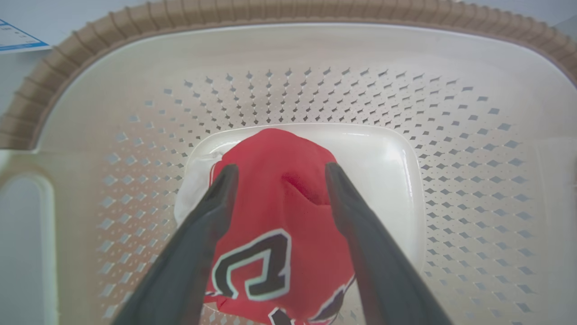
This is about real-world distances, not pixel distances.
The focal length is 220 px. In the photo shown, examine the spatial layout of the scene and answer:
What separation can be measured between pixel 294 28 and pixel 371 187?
0.190 meters

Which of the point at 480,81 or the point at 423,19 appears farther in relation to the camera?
the point at 480,81

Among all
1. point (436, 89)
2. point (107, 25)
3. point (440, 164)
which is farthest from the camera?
point (440, 164)

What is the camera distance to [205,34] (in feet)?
0.367

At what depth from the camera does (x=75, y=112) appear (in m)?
0.102

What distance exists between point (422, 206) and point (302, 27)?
230 millimetres

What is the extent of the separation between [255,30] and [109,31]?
0.067 metres

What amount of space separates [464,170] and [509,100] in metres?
0.074

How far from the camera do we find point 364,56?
138 mm

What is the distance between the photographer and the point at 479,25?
0.364ft

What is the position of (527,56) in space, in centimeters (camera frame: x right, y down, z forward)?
(13.8, -5.8, 11.8)

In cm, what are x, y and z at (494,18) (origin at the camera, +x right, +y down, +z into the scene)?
(10.8, -7.2, 10.8)

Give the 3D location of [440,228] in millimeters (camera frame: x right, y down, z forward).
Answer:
(160, 74, 227)

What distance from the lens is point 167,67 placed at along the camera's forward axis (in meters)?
0.126

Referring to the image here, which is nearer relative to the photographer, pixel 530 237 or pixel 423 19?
pixel 423 19

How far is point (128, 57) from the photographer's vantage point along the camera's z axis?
0.358 feet

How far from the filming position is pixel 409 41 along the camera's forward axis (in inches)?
4.83

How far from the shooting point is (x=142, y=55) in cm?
11.2

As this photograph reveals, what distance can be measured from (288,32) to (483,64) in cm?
12.4

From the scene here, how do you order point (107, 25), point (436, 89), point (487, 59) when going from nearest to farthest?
1. point (107, 25)
2. point (487, 59)
3. point (436, 89)

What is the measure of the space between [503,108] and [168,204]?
27.3 cm

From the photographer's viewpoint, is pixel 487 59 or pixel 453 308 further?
pixel 453 308

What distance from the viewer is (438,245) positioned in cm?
22.6
